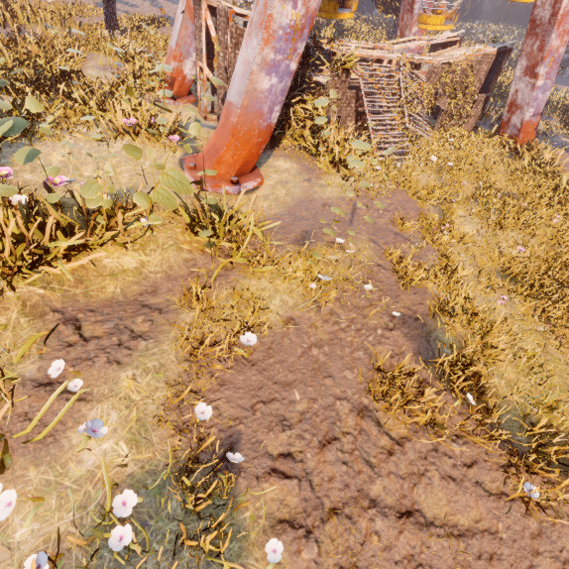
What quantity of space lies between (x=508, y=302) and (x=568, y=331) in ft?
4.18

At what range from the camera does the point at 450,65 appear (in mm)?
14008

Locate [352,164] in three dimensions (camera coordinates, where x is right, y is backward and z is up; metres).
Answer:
(1.81, -8.42, 3.24)

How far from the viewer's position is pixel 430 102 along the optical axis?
14.8 metres

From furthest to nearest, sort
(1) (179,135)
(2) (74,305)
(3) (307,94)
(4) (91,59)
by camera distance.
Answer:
(4) (91,59) → (3) (307,94) → (1) (179,135) → (2) (74,305)

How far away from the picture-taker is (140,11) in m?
24.0

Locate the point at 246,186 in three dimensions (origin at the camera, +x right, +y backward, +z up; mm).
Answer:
(-1180, -9626, 3008)

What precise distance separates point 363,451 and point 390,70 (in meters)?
14.2

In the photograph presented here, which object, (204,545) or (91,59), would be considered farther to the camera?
(91,59)

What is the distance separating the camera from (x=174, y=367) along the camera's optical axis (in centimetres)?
484

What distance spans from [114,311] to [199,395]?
246 centimetres

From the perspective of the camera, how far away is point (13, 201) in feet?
19.7

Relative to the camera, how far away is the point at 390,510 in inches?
163

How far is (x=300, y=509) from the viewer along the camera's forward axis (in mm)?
3931

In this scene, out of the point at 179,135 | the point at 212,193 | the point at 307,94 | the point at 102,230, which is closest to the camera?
the point at 102,230

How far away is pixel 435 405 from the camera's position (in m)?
5.03

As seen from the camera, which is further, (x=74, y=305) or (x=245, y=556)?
(x=74, y=305)

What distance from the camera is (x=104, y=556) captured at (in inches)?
126

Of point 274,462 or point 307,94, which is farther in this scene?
point 307,94

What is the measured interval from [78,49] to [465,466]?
23898 millimetres

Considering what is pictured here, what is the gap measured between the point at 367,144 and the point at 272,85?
3064 millimetres

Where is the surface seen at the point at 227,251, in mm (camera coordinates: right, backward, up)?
(-1276, -7025, 748)

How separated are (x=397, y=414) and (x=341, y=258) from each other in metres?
3.75
